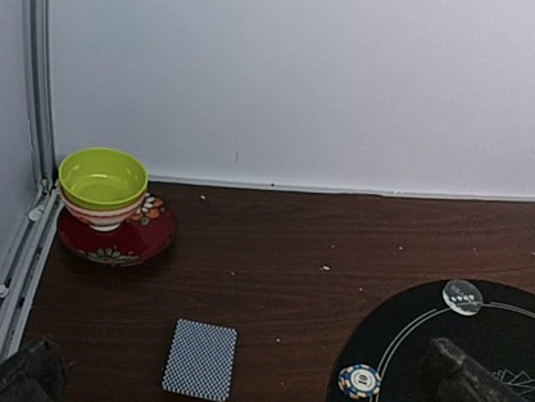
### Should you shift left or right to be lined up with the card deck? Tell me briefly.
To grasp the card deck, the jaws have to slide left.

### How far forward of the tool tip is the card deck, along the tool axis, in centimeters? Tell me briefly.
Looking down the gripper's axis, the fingertips are behind the card deck by 20.4 centimeters.

